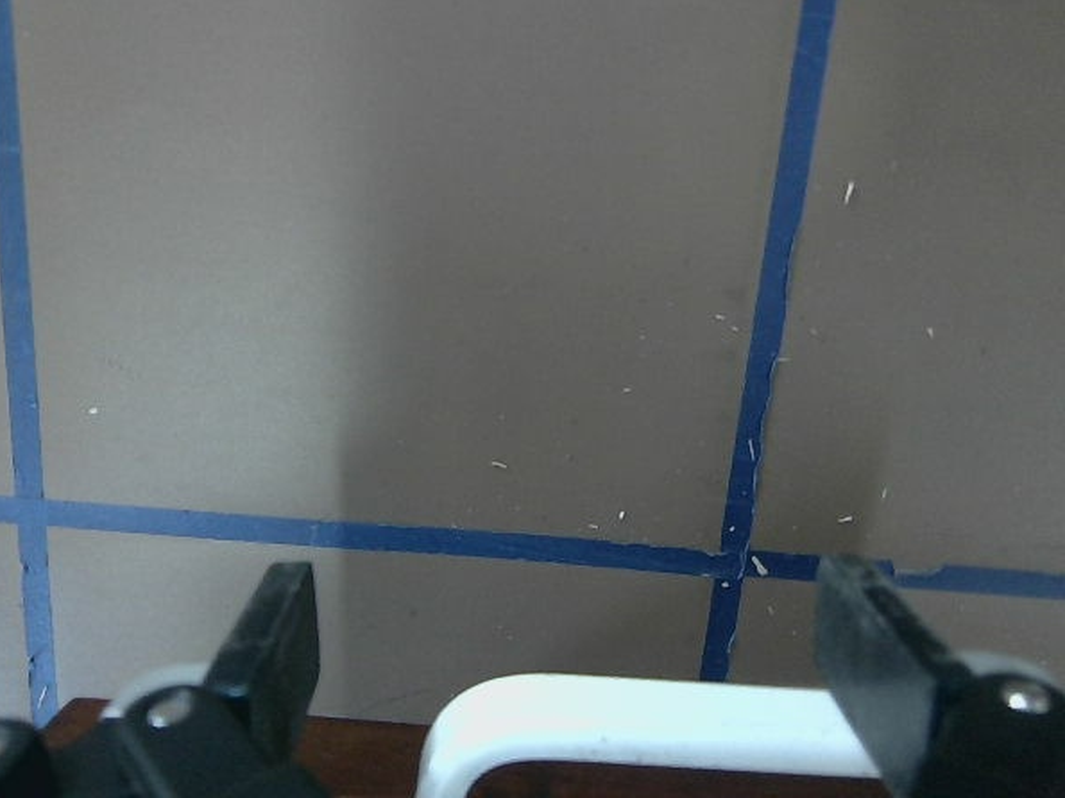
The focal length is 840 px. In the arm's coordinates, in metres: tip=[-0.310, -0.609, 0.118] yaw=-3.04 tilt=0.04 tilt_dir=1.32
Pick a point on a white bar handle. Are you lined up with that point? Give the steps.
White bar handle: at (636, 727)
Where the gripper would land: (554, 399)
Offset right in the image ~ 0.013 m
Offset up in the image ~ -0.026 m
Image right, in the arm's axes = (cos(yaw), sin(yaw)) = (cos(-3.04), sin(-3.04)) = (-0.995, -0.101)
Image up, in the arm's axes = (-sin(yaw), cos(yaw)) = (0.101, -0.995)
Move = offset right * image right + offset up * image up = 0.013 * (-0.995, -0.101) + (-0.026) * (0.101, -0.995) = (-0.016, 0.025) m
Goal = tip + move = (-0.310, -0.609) + (-0.016, 0.025) = (-0.326, -0.584) m
Length of the move = sqrt((-0.016)**2 + 0.025**2) = 0.030 m
Lined up (within 0.02 m)? 0.030 >= 0.02, so no
